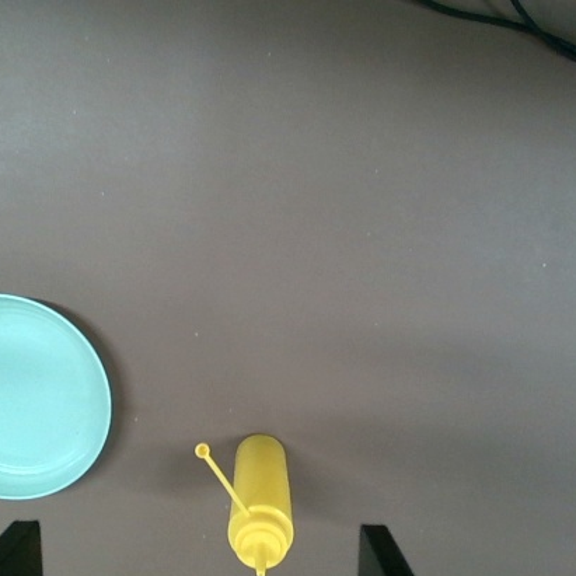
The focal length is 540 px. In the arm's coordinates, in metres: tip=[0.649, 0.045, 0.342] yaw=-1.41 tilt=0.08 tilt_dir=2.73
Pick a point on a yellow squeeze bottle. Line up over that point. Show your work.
Yellow squeeze bottle: pixel (259, 529)
Spot straight below the gripper: (240, 336)
Gap right in the image ≈ 0.017 m
Gap up in the image ≈ -0.112 m
Image right, in the arm's axes = (cos(yaw), sin(yaw)) = (cos(-1.41), sin(-1.41)) = (0.160, -0.987)
Image up, in the arm's axes = (-sin(yaw), cos(yaw)) = (0.987, 0.160)
Move = gap right × image right + gap up × image up = 0.017 × (0.160, -0.987) + (-0.112) × (0.987, 0.160) = (-0.108, -0.035) m
New position = tip + move = (0.649, 0.045) + (-0.108, -0.035) = (0.541, 0.010) m
Length of the move = √((-0.108)² + (-0.035)²) = 0.114 m
Lined up already (within 0.02 m)? 0.114 ≥ 0.02, so no
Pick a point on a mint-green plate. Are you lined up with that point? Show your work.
Mint-green plate: pixel (4, 386)
Spot straight below the gripper: (240, 336)
Gap right in the image ≈ -0.224 m
Gap up in the image ≈ -0.047 m
Image right, in the arm's axes = (cos(yaw), sin(yaw)) = (cos(-1.41), sin(-1.41)) = (0.160, -0.987)
Image up, in the arm's axes = (-sin(yaw), cos(yaw)) = (0.987, 0.160)
Move = gap right × image right + gap up × image up = -0.224 × (0.160, -0.987) + (-0.047) × (0.987, 0.160) = (-0.082, 0.214) m
New position = tip + move = (0.649, 0.045) + (-0.082, 0.214) = (0.567, 0.259) m
Length of the move = √((-0.082)² + 0.214²) = 0.229 m
Lined up (within 0.02 m)? 0.229 ≥ 0.02, so no
